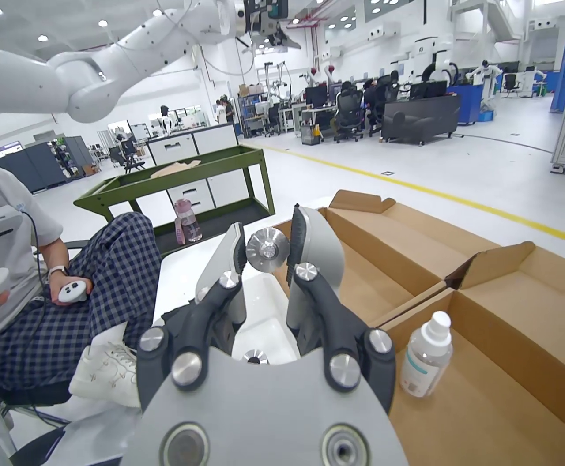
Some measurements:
[request] What is the depth value of the spot at pixel (335, 164)?
[reply] 3.07 metres
[request] Farther one, the spot at pixel (414, 199) or the spot at pixel (458, 167)?
[reply] the spot at pixel (458, 167)
[request] Given 0.25 metres, is the spot at pixel (93, 258) nearer the camera than that? (Y/N)
[reply] N
[request] Is the spot at pixel (466, 129) less than 2 metres away from where the picture was taken? (Y/N)
[reply] N
[request] Of the spot at pixel (494, 155) and the spot at pixel (464, 203), is the latter farther from the camera? (Y/N)
[reply] N
